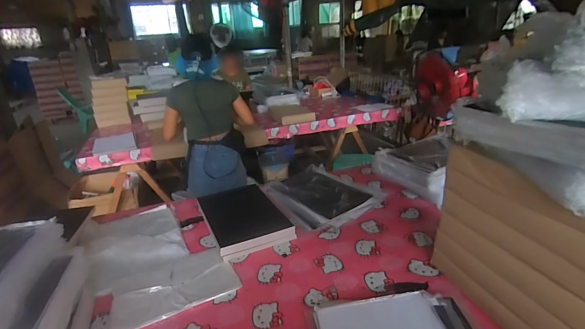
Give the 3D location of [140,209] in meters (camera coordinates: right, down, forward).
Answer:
(-0.651, 0.194, 1.370)

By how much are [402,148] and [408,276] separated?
0.627m

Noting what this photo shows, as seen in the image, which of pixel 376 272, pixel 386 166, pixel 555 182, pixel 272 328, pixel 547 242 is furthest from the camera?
pixel 386 166

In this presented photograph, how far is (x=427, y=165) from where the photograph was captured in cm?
128.3

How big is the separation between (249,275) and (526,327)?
67.1 cm

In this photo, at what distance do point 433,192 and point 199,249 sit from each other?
88.5cm

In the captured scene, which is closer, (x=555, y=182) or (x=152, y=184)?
(x=555, y=182)

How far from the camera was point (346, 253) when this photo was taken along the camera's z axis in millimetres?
1047

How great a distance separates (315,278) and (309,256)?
0.098 m

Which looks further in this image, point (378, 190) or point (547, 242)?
point (378, 190)

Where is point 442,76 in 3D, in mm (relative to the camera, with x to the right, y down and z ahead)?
(901, -530, 2026)

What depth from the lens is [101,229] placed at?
1208 millimetres

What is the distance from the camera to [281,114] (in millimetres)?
2745

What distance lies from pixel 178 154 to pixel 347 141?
144.5cm

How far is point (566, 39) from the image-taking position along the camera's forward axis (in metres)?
0.470

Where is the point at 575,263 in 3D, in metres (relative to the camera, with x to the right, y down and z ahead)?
(0.501, 0.176, 0.600)

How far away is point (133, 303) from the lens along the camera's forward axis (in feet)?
2.824

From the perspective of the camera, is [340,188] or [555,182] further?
[340,188]

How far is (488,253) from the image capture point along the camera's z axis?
77.2cm

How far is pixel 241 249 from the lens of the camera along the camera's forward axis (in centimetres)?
107.4

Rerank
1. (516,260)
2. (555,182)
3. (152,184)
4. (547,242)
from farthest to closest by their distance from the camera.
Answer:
(152,184) → (516,260) → (547,242) → (555,182)

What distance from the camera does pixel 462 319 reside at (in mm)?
760

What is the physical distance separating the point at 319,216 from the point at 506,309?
628 mm
